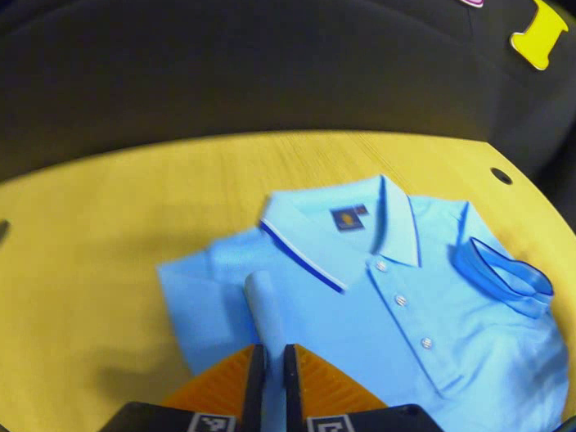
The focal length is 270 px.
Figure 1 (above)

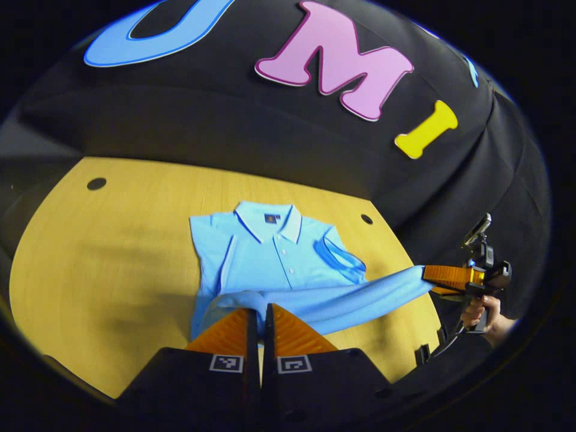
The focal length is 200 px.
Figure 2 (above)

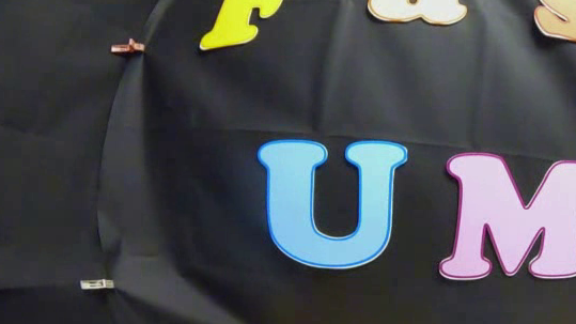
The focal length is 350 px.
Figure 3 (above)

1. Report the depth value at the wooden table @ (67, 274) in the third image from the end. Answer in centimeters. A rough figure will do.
19 centimetres
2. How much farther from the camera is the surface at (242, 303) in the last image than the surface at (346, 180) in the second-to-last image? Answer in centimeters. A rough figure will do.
20 centimetres
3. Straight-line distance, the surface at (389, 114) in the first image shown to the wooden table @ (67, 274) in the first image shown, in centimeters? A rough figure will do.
48 centimetres
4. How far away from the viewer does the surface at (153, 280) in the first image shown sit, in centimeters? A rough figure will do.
20 centimetres
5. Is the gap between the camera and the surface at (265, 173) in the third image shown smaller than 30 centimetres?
No
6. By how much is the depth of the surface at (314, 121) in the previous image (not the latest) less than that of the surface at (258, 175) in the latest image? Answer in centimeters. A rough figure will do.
40 centimetres
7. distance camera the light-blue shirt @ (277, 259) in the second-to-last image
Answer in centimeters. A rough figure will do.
38 centimetres
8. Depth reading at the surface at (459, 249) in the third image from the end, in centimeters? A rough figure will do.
24 centimetres
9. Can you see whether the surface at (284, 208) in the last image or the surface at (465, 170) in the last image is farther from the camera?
The surface at (284, 208) in the last image
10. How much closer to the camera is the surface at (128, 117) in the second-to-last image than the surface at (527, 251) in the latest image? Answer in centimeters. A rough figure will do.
32 centimetres
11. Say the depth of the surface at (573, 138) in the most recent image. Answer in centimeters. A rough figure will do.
55 centimetres
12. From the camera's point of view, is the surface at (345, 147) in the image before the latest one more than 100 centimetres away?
No
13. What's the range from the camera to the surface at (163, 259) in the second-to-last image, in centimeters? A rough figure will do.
27 centimetres
